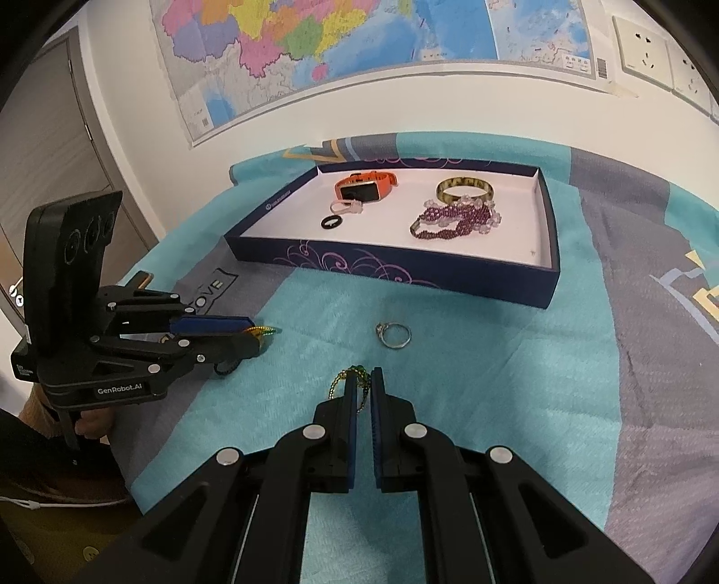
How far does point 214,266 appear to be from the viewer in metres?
0.284

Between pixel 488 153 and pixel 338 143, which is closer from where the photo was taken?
pixel 488 153

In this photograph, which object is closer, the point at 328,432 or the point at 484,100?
the point at 328,432

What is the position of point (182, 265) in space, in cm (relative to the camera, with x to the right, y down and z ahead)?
(-24.3, -6.1, 31.5)

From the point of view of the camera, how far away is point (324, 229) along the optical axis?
27.0cm

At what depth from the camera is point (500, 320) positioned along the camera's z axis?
0.151m

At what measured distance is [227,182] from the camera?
2.100 ft

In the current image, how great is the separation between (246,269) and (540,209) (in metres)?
0.294

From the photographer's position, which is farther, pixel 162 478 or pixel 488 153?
pixel 488 153

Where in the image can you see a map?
(360,50)

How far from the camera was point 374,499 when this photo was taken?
0.102 meters

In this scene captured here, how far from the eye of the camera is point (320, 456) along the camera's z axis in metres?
0.073

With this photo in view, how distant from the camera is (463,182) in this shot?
0.274 meters

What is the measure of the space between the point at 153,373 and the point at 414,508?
13.9 cm

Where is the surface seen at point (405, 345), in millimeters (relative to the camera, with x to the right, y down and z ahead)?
(26, 20, 157)

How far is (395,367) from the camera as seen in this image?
0.489ft

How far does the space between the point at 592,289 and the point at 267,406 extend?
0.758ft

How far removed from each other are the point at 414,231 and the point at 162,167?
106.5 cm

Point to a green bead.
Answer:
(359, 370)
